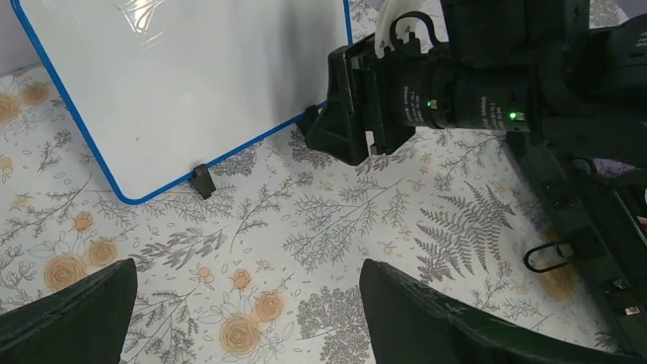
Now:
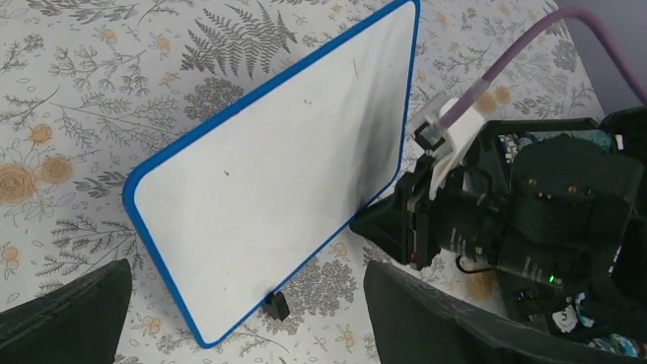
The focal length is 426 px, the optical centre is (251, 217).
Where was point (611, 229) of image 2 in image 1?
moved
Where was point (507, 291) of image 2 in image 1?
[590, 284]
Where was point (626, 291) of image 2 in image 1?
moved
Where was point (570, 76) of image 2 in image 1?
hidden
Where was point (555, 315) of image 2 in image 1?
out of view
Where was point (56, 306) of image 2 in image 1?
on the gripper
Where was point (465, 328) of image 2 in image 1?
on the gripper
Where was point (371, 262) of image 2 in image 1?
on the gripper
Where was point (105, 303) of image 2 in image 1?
on the gripper
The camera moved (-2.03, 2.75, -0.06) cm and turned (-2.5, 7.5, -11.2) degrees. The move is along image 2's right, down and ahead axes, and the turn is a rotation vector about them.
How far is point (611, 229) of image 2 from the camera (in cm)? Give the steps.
Same point in image 1: it moved, so can't triangulate
Estimated depth ≈ 27.0 cm
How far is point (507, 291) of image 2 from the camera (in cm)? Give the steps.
Same point in image 1: (590, 284)
Lens distortion: small
Corrected for the turn = (590, 284) rotated by (2.5, -7.5, 11.2) degrees = (490, 314)
Shift in y = 314 − 291 = 23 px
Pixels from centre = 314 − 217 = 97 px
Depth = (focal length × move down − pixels from centre × move ahead) / shift = (426 × 2.75 − 97 × (-0.06)) / 23 = (1171.5 − (-5.82)) / 23 = 1177.32 / 23 = 51.2 cm
